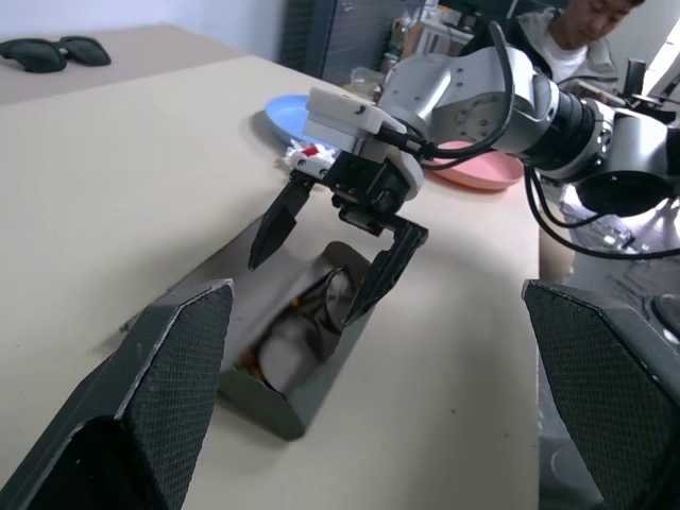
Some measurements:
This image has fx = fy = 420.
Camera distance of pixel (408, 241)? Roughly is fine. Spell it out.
ten inches
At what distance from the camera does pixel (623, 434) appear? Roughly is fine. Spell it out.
three inches
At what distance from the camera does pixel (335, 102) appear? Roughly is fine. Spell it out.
ten inches
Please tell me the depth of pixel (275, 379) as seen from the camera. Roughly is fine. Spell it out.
ten inches
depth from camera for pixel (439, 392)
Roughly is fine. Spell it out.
eleven inches
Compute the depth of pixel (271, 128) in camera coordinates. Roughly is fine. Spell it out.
twenty-three inches
